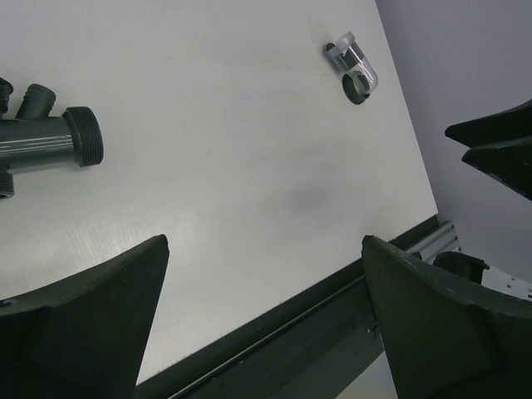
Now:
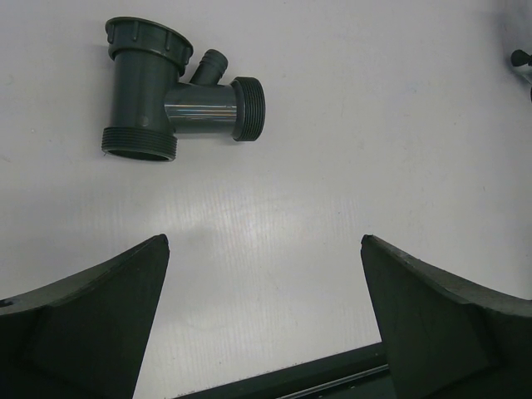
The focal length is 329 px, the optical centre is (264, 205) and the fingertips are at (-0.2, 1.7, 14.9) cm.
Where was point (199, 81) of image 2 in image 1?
[26, 116]
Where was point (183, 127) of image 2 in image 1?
[17, 162]
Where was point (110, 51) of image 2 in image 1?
out of view
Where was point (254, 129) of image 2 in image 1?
[95, 153]
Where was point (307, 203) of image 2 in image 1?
[166, 211]
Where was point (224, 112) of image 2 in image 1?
[58, 142]
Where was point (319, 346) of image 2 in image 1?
[204, 335]
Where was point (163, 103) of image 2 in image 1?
out of view
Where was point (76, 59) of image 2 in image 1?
out of view
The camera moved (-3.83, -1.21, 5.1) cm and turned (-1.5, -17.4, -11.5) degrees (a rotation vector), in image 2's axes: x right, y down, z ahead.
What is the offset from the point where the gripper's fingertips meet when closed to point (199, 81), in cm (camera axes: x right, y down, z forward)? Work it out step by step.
Match in image 1: (26, 116)
Lens distortion: small
Without the rotation = (26, 116) rotated by (1.5, 17.4, 11.5) degrees = (171, 89)
Disparity in x = 171 - 199 = -28 px
Pixels from centre = 171 - 264 = -93 px
Depth = (focal length · move right - pixels from centre · move ahead) / disparity = (329 · (-3.83) - (-93) · 5.1) / (-28) = (-1260.07 - (-474.3)) / (-28) = -785.77 / (-28) = 28.1 cm
Right of the camera = (x - centre x) · depth / focal length = (199 - 264) · 28.1 / 329 = -5.6 cm
Down from the camera = (y - centre y) · depth / focal length = (81 - 205) · 28.1 / 329 = -10.6 cm
From the fingertips = (right, down, depth) - fingertips = (-5.6, -10.6, 28.1) - (-0.2, 1.7, 14.9) = (-5.4, -12.3, 13.2) cm
Between the fingers? no
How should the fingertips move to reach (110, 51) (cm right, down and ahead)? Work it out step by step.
Match in image 1: out of view, so can't triangulate
Estimated depth ≈ 24.8 cm
Right of the camera ≈ -11.7 cm
Down from the camera ≈ -11.8 cm
From the fingertips = (right, down, depth) - fingertips = (-11.7, -11.8, 24.8) - (-0.2, 1.7, 14.9) = (-11.5, -13.5, 9.9) cm
Between the fingers? no
